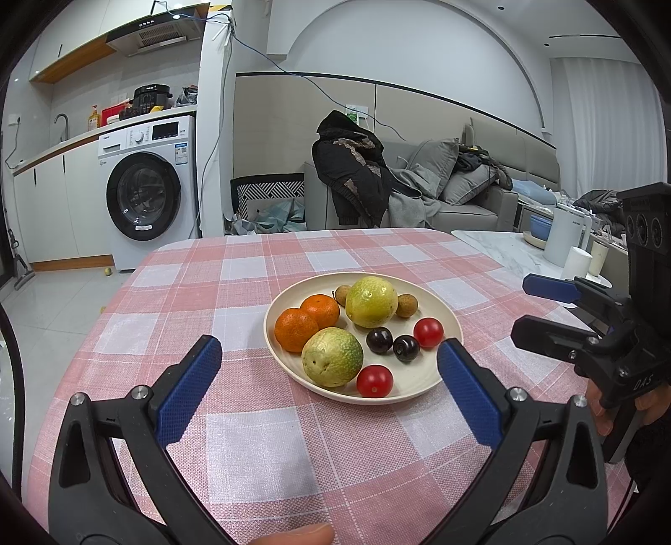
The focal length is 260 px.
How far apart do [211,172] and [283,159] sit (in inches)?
26.64

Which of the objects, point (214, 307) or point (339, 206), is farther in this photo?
point (339, 206)

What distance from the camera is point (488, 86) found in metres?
1.801

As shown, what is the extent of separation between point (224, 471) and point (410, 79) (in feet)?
7.908

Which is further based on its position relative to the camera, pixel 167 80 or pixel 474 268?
pixel 167 80

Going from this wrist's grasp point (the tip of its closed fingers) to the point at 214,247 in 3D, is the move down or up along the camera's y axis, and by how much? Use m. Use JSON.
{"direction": "up", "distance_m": 0.067}

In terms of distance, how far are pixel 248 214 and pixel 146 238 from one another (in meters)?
0.863

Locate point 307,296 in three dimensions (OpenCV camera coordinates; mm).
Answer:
(-29, 44, 340)

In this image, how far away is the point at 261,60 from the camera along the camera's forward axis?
55.62 inches

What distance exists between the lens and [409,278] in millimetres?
434

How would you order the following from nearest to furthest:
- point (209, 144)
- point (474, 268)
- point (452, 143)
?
point (474, 268) → point (209, 144) → point (452, 143)

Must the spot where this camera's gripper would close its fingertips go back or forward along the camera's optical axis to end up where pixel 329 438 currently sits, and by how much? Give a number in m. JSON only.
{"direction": "forward", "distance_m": 0.043}

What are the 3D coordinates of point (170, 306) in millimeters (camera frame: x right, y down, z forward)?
(-228, 62, 318)

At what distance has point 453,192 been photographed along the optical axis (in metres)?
1.622

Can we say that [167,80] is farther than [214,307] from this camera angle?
Yes

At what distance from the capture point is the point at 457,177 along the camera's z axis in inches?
63.85

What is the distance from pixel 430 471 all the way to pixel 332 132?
1.431m

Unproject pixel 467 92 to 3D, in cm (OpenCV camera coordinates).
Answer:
(132.6, -163.4, 180.0)

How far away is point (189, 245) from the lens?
52.6 centimetres

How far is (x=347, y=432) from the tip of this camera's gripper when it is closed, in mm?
117

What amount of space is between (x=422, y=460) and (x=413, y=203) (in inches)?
54.28

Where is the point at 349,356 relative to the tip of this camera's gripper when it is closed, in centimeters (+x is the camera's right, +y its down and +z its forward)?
(1.7, 4.2, 7.2)

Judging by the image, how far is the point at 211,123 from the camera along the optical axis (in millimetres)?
1171

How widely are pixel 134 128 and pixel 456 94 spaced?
2.566 m

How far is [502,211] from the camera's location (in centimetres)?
156.6

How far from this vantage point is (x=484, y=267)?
1.615 feet

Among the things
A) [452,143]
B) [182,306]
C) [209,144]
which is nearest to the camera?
[182,306]
